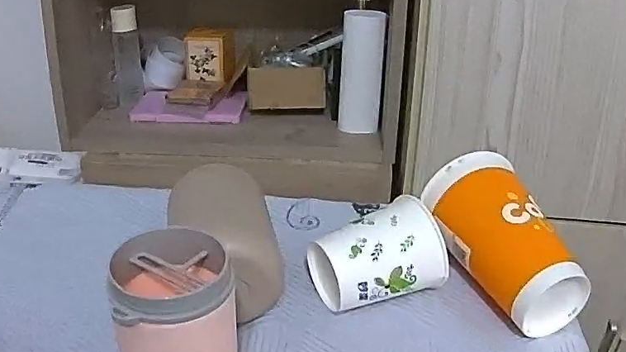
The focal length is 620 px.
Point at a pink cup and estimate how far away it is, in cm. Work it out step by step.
Position in the image: (171, 278)
Endpoints: (118, 345), (236, 328)
Size in pixels = sqrt((236 - 118)^2 + (345 - 328)^2) = 119 px
Actual size ≈ 5.8 cm
Depth = focal length * actual size / size in pixels = 620 * 5.8 / 119 = 30.2 cm
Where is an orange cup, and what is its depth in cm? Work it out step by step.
Position in the image: (496, 230)
Endpoints: (467, 270), (545, 218)
Size in pixels = sqrt((545 - 467)^2 + (270 - 218)^2) = 94 px
Actual size ≈ 6.9 cm
Depth = focal length * actual size / size in pixels = 620 * 6.9 / 94 = 45.5 cm
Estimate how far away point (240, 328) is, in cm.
41.2
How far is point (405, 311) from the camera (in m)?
0.433
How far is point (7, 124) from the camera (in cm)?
121.3
